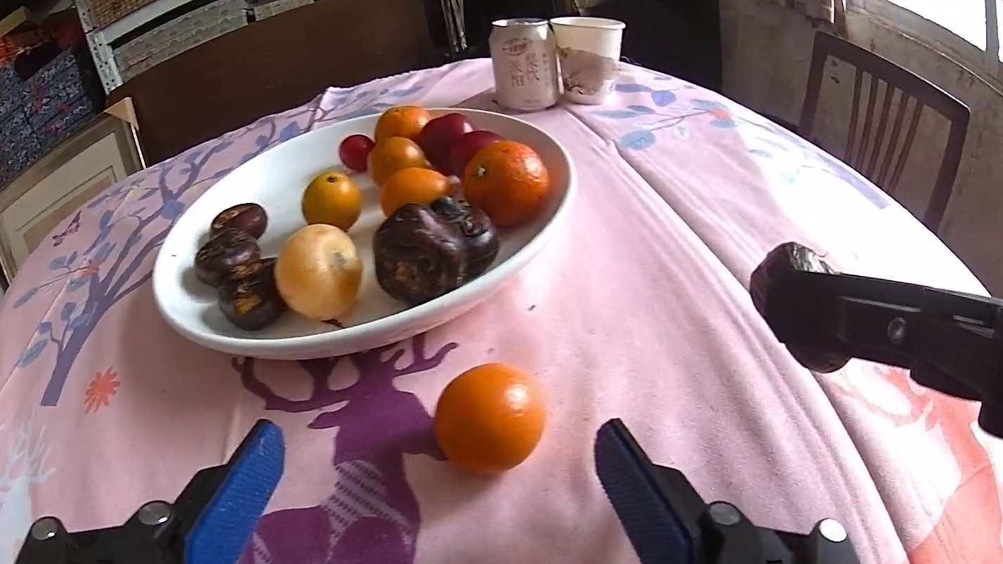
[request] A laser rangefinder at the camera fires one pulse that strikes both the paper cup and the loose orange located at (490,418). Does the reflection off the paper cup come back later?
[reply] yes
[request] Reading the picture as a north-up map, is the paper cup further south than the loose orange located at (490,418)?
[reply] no
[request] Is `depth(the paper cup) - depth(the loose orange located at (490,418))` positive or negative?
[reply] positive
